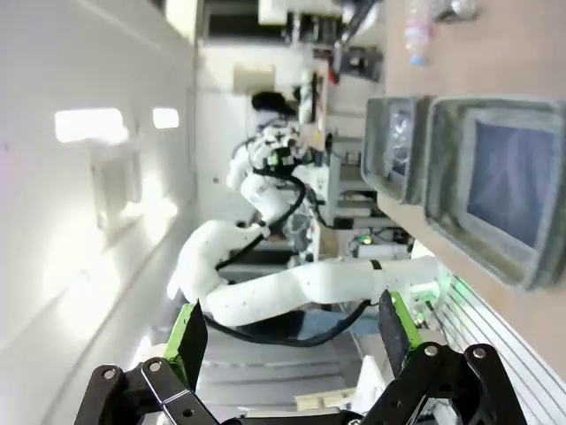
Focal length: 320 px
distance point [441, 175] and point [213, 48]
Use centimetres. -> 559
distance point [133, 89] and point [174, 134]
Use centimetres. -> 145
distance point [149, 258] and point [123, 73]
Use centimetres. -> 204
Of point [34, 119] and point [174, 134], which one is farther from the camera? -> point [174, 134]
